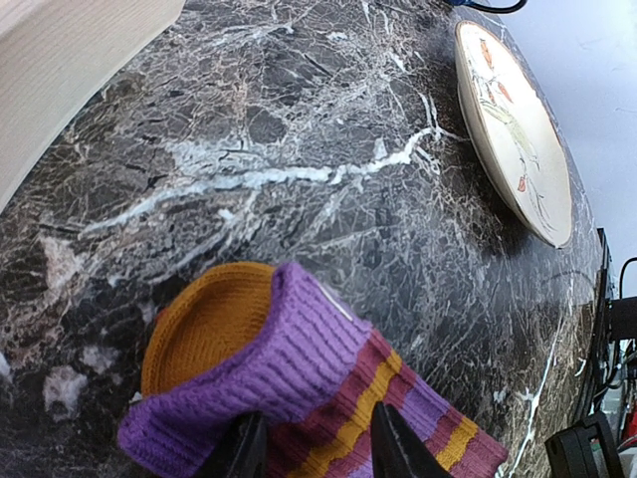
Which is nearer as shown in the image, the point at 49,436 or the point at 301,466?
the point at 49,436

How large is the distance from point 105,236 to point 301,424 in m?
0.081

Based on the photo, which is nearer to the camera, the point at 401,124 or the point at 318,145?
the point at 318,145

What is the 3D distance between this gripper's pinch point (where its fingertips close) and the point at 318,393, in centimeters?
0.8

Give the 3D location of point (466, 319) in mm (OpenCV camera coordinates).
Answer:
(84, 42, 168)

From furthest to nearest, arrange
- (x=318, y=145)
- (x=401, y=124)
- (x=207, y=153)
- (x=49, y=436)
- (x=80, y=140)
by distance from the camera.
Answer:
(x=401, y=124)
(x=318, y=145)
(x=207, y=153)
(x=80, y=140)
(x=49, y=436)

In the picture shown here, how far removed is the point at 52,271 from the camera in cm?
7.6

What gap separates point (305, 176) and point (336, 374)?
7.3cm

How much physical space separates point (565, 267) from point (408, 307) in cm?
26.5

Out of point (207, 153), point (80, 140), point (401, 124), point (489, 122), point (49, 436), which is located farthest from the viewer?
point (489, 122)

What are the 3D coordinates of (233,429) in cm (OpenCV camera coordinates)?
(-1.9, 4.6, 7.3)

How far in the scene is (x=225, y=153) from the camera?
11.2 cm

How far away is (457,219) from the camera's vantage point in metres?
0.179

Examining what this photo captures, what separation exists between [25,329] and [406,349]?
14.1 centimetres

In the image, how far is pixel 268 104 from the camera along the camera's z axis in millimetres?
126

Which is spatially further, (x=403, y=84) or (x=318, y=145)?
(x=403, y=84)

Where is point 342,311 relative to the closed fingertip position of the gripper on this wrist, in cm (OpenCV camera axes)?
(0.7, -3.1, 0.6)

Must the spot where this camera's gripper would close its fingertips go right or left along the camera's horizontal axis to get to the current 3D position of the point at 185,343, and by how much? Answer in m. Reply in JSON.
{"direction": "left", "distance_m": 0.036}

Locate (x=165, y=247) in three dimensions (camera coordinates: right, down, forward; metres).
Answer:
(-0.043, 0.002, 0.096)

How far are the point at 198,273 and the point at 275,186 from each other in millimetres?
42

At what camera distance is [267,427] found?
0.293 ft

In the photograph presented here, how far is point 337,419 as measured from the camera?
0.100 metres

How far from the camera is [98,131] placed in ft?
0.294

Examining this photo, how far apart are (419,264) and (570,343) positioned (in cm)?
26.5

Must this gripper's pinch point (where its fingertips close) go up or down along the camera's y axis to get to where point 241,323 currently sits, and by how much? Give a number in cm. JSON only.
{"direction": "up", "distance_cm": 2.9}

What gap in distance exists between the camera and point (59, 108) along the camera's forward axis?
0.072 metres

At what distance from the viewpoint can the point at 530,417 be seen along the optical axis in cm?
20.0
